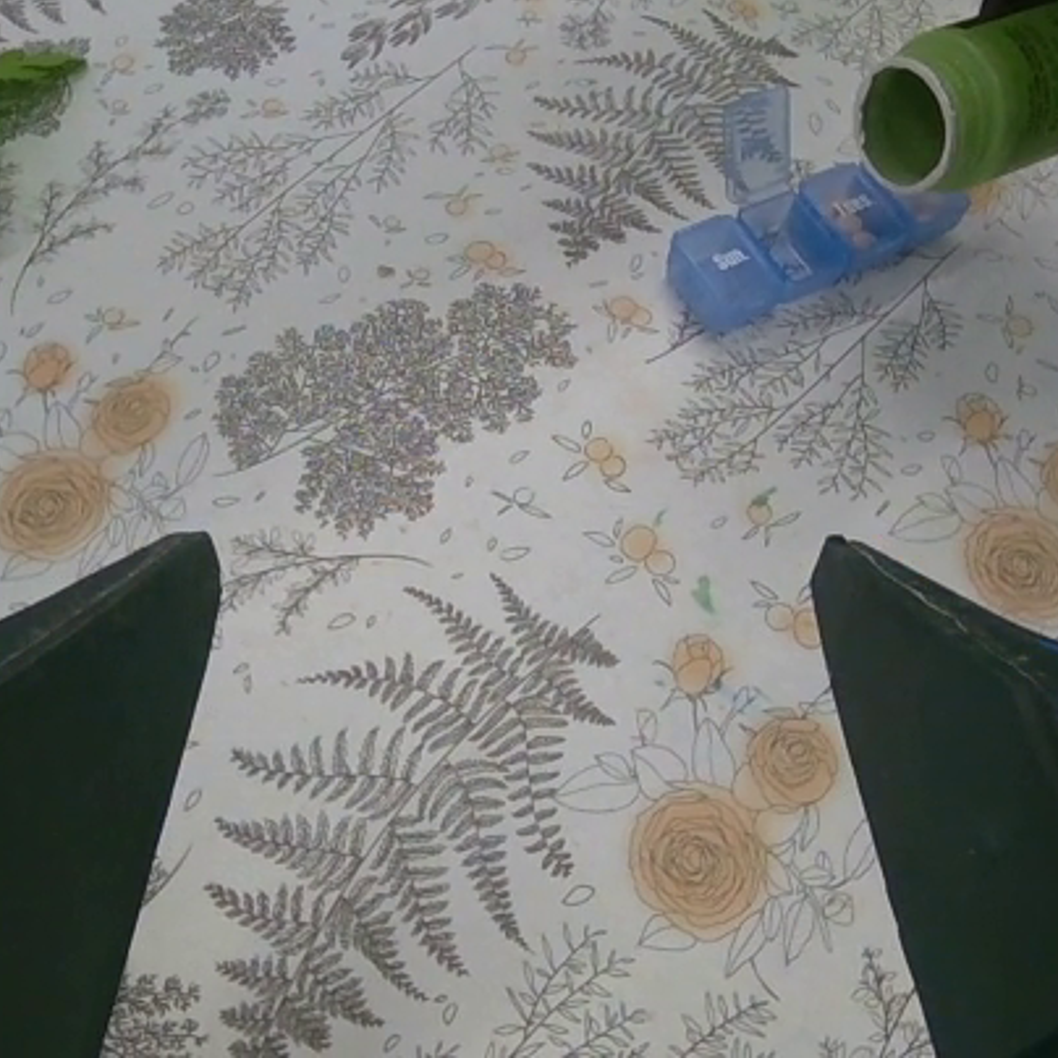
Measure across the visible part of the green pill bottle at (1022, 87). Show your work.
Real span ≈ 4.3 cm
Opposite edges: (1002, 20), (1043, 158)
Span in pixels = √((1043 - 1002)² + (158 - 20)²) = 144 px
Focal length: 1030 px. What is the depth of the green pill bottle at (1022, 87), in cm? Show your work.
Depth = focal length × real span / span in pixels = 1030 × 4.3 / 144 = 30.8 cm
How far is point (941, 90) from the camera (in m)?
0.291
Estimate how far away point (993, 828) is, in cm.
9.5
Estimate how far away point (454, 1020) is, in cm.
27.4
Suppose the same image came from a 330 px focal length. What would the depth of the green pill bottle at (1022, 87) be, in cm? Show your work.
Depth = focal length × real span / span in pixels = 330 × 4.3 / 144 = 9.9 cm
